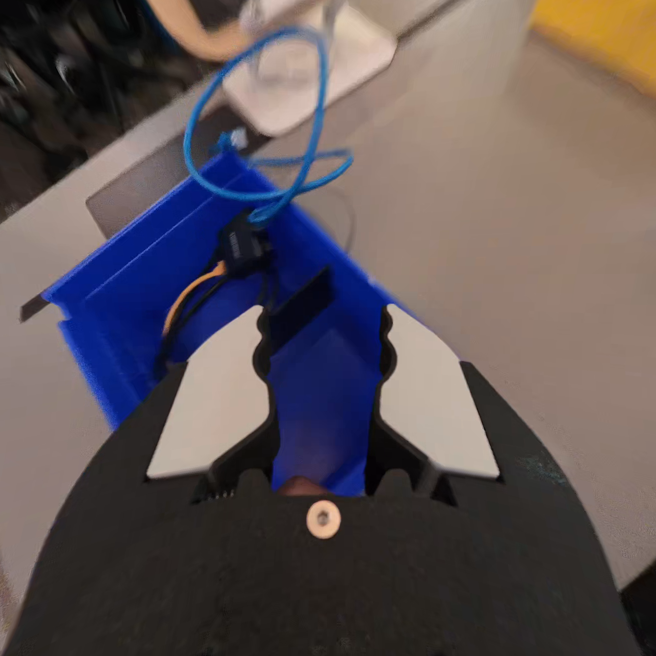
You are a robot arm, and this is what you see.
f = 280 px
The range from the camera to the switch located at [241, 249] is 9.9 inches.
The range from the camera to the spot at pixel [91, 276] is 9.9 inches.
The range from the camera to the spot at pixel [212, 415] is 2.9 inches.
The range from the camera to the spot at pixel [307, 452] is 10.7 inches.
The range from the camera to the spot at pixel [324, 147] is 14.4 inches.
